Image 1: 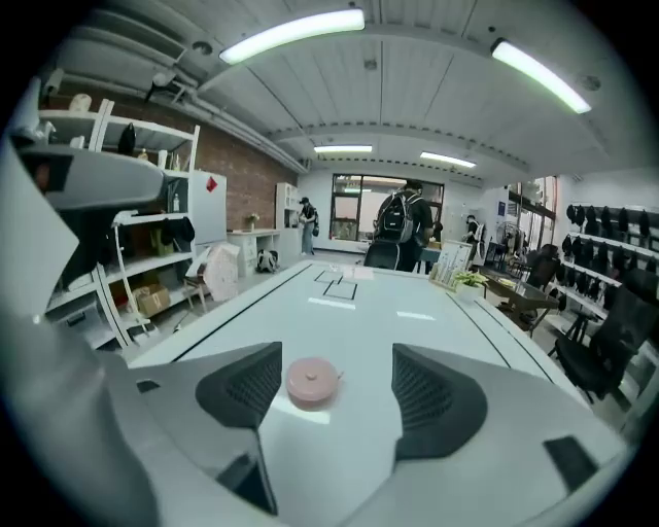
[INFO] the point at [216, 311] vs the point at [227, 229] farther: The point at [227, 229]
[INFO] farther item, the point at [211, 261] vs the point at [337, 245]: The point at [337, 245]
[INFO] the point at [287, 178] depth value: 4.1 m
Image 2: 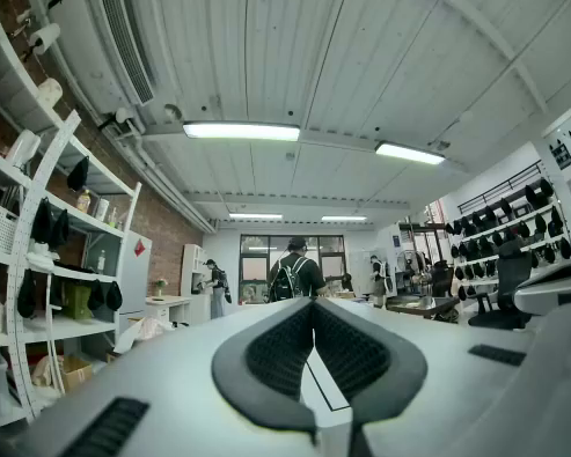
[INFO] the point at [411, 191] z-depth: 3.5 m
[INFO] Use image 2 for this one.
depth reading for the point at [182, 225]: 4.0 m
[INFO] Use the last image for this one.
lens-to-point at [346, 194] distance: 3.8 m
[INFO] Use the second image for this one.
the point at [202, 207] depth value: 4.4 m
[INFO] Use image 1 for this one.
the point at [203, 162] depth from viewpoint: 1.7 m
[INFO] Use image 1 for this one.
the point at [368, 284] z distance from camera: 0.4 m
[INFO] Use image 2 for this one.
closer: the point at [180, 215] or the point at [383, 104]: The point at [383, 104]
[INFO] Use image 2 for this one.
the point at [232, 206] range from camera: 4.4 m
